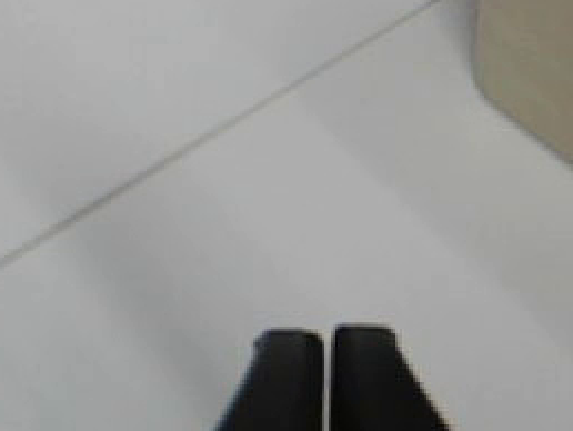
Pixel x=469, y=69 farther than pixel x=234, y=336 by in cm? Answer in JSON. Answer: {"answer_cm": 9.2}
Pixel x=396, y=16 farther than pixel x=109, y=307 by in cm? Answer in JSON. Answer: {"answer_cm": 10.7}
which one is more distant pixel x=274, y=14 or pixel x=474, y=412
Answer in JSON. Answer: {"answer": "pixel x=274, y=14"}
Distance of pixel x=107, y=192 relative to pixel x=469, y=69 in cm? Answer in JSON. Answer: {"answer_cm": 23.1}
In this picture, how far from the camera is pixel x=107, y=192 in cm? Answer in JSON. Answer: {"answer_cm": 62.6}
